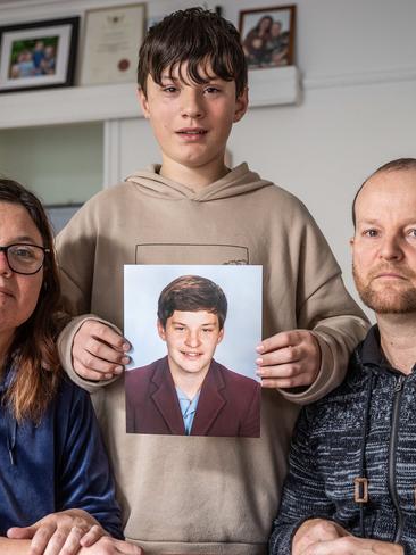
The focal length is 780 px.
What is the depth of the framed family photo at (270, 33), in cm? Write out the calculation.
Opposite edges: (267, 7), (267, 68)
Real size ≈ 31.3 cm
Size in the image = 68 − 7 = 61 px
Depth = focal length × real size / size in the image = 780 × 31.3 / 61 = 400.2 cm
